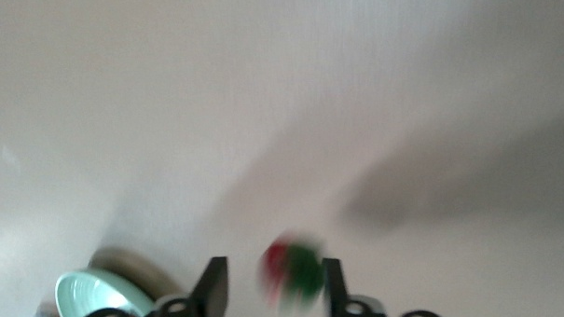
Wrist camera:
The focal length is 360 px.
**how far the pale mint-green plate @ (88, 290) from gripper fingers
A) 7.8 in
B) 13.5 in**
B) 13.5 in

